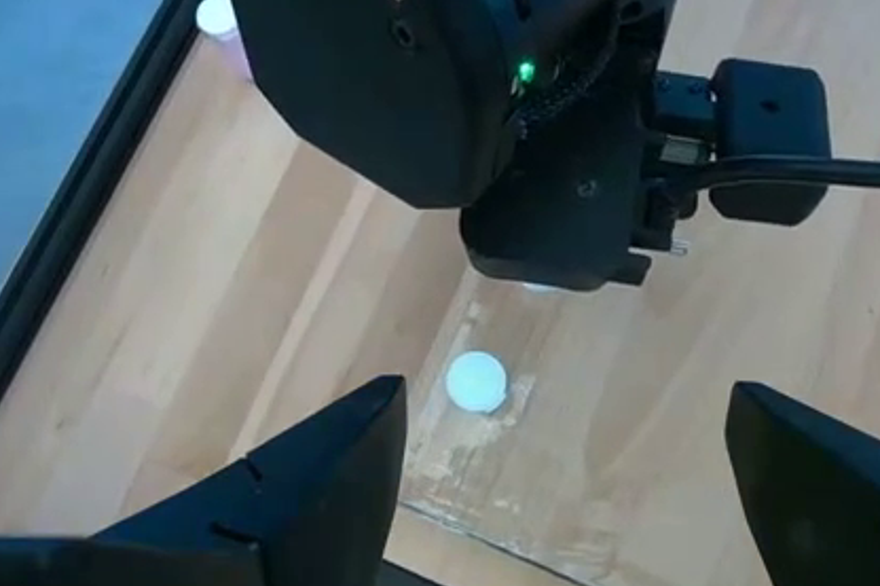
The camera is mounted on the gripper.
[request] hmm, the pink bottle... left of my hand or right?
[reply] Left.
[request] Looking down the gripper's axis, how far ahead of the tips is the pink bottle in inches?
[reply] 13.0 inches.
